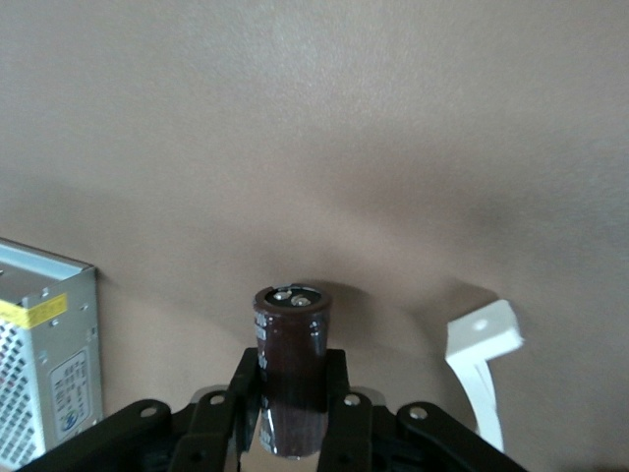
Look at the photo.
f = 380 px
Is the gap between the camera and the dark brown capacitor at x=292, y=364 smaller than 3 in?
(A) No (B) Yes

A

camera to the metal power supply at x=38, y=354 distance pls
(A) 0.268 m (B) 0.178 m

B

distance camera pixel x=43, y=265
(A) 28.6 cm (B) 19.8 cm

B

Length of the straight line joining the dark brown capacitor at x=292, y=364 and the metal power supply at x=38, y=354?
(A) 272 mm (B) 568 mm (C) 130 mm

C

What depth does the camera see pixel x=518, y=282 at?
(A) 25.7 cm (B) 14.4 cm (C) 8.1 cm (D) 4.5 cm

B

